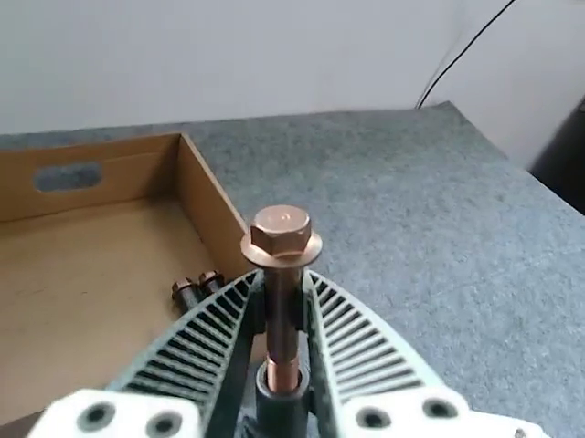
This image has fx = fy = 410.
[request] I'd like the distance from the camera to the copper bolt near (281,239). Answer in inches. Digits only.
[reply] 4.0
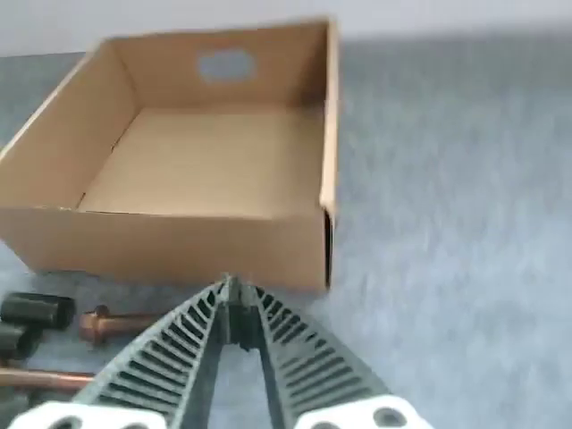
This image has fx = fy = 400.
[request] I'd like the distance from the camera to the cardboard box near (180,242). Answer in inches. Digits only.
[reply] 7.9
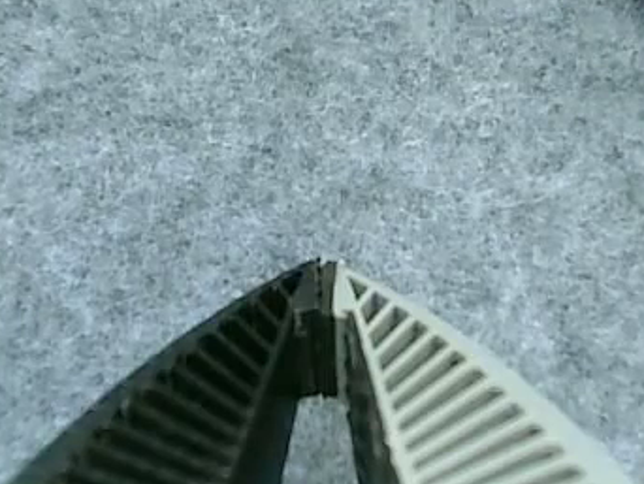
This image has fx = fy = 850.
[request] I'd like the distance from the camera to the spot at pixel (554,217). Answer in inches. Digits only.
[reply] 5.1
